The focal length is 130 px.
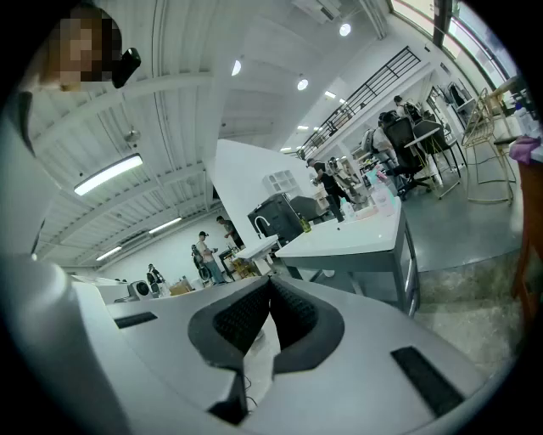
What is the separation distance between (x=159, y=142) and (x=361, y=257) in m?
2.662

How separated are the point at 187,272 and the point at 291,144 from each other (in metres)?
8.936

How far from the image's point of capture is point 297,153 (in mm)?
7668

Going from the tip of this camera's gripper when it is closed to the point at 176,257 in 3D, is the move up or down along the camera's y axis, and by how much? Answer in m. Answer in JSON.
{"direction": "down", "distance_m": 1.565}

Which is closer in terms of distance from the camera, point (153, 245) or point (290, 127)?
point (153, 245)

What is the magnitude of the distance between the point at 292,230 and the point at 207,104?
89.13 inches

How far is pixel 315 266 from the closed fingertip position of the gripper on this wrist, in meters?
0.569

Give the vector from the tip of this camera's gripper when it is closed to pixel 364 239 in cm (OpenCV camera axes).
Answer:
(33.3, 3.6, 28.1)

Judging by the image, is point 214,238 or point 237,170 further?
point 214,238

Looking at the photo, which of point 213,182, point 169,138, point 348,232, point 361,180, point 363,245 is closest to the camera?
point 363,245

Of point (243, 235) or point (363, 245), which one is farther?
point (243, 235)

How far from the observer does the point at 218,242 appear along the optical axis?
4.776 metres

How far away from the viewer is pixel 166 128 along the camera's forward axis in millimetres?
1365

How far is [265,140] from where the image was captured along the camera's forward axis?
23.954 ft

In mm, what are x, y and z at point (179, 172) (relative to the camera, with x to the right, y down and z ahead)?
(-1955, -870, 2333)

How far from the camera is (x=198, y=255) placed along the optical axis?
3325mm

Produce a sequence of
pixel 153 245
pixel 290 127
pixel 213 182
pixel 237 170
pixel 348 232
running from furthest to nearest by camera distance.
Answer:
pixel 290 127 > pixel 153 245 > pixel 237 170 > pixel 213 182 > pixel 348 232

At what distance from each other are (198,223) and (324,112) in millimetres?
8133

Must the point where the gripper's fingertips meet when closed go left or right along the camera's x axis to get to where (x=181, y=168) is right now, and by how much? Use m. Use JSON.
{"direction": "left", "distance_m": 1.921}

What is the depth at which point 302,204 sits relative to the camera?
1.786 meters

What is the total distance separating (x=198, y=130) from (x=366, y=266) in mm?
2602

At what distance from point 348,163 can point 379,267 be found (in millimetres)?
6118

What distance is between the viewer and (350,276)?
623mm

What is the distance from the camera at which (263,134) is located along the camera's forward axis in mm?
6832

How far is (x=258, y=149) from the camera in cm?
390.6

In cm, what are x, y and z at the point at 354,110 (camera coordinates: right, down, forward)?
(370.3, -459.2, 421.8)

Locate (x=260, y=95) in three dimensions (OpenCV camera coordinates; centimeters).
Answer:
(-44.0, -503.3, 432.5)
